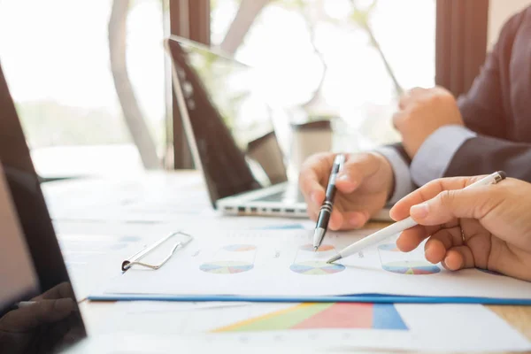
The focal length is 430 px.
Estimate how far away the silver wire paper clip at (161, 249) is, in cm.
41.8
